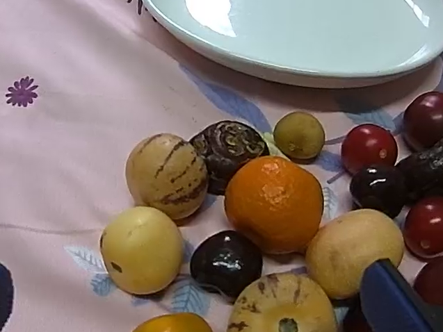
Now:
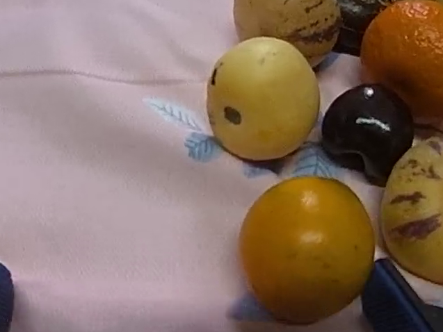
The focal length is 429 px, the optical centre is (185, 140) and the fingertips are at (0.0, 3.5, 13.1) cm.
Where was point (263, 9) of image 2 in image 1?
[141, 181]
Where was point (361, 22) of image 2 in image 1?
[229, 174]
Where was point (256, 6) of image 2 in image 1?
[136, 178]
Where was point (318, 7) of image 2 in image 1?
[181, 177]
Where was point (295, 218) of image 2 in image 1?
out of view
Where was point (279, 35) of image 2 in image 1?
[153, 201]
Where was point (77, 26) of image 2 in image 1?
[18, 187]
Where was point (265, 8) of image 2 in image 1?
[142, 181]
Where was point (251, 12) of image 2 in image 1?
[134, 182]
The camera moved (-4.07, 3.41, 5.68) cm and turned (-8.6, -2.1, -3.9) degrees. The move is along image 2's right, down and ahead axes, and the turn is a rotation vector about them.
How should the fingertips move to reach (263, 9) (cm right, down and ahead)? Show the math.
Same point in image 1: (141, 181)
Lens distortion: small
With the camera's turn undone = (141, 181) rotated by (8.6, 2.1, 3.9) degrees = (156, 114)
Parallax in x = 156 - 263 = -107 px
Pixels from centre = 156 - 185 = -29 px
Depth = (focal length * move right - pixels from centre * move ahead) / parallax = (429 * (-4.07) - (-29) * 5.68) / (-107) = (-1746.03 - (-164.72)) / (-107) = -1581.31 / (-107) = 14.8 cm
Right of the camera: about 2.8 cm
Down from the camera: about -4.7 cm
From the fingertips = (right, down, depth) - fingertips = (2.8, -4.7, 14.8) - (0.0, 3.5, 13.1) = (2.8, -8.2, 1.7) cm
Is that point where the fingertips would close? no
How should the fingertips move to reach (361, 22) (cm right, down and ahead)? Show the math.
Same point in image 1: (229, 174)
Lens distortion: too large to triangulate
Estimated depth: about 15.8 cm
Right of the camera: about 7.1 cm
Down from the camera: about -4.7 cm
From the fingertips = (right, down, depth) - fingertips = (7.1, -4.7, 15.8) - (0.0, 3.5, 13.1) = (7.1, -8.2, 2.7) cm
Is that point where the fingertips would close? no
